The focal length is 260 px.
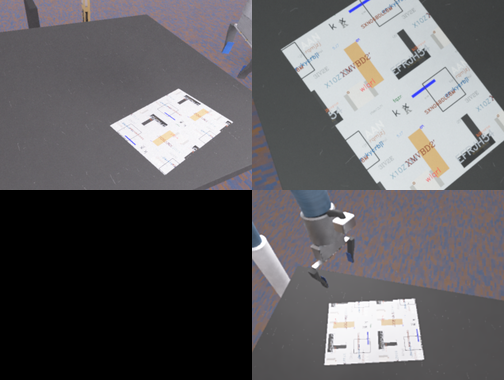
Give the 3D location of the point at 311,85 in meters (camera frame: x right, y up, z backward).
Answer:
(-0.094, 0.014, -0.387)

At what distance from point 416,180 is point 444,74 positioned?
6.21 inches

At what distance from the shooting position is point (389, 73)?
387mm

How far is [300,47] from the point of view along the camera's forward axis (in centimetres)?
39.5

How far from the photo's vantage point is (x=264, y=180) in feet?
4.092

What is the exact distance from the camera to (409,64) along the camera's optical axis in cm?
38.8

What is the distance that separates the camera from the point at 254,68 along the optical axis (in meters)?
0.392

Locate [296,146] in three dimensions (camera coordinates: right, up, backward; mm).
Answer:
(-111, -71, -375)

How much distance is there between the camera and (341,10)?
0.402 m

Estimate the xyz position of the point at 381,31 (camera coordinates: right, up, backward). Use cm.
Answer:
(0.6, 9.5, -39.6)

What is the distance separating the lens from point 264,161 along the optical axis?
1.259 m

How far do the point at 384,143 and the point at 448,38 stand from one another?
0.606 feet

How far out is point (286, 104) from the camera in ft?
1.258

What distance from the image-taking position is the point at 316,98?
384 millimetres
